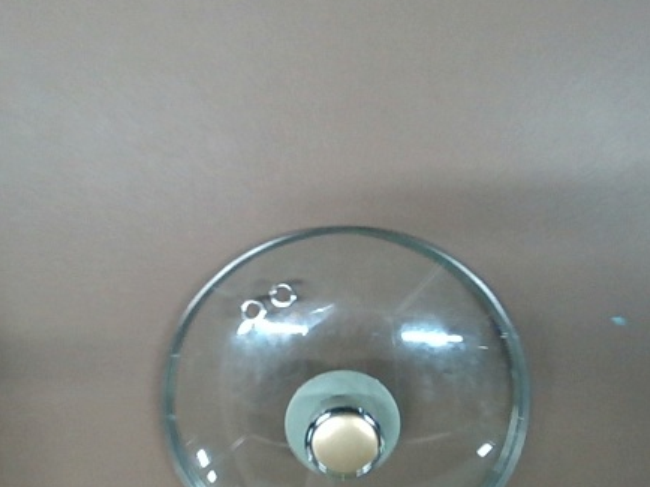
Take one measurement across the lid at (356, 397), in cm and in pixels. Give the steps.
Actual size ≈ 24.5 cm
Opposite edges: (162, 397), (529, 397)
Size in the image = 529 - 162 = 367 px
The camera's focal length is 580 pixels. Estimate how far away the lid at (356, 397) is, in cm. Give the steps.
Depth = focal length · actual size / size in the image = 580 · 24.5 / 367 = 38.7 cm
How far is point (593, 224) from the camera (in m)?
0.358
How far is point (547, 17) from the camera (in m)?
0.335
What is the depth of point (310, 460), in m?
0.347
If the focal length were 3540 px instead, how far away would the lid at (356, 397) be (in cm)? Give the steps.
Depth = focal length · actual size / size in the image = 3540 · 24.5 / 367 = 236.3 cm
